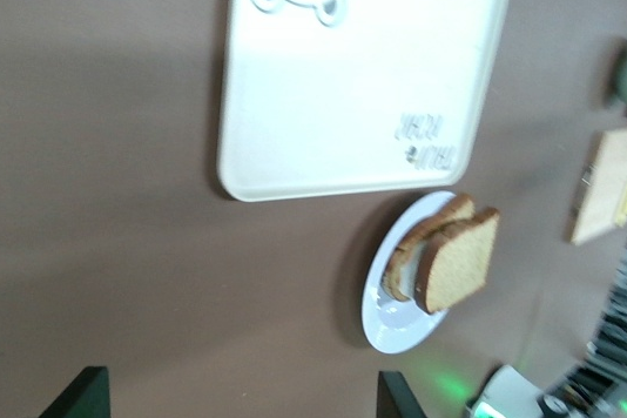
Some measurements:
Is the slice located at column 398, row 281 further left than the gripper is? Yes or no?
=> No.
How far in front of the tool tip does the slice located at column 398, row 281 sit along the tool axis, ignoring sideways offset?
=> 39.7 cm.
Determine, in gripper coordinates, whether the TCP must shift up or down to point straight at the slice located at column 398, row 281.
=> Down.
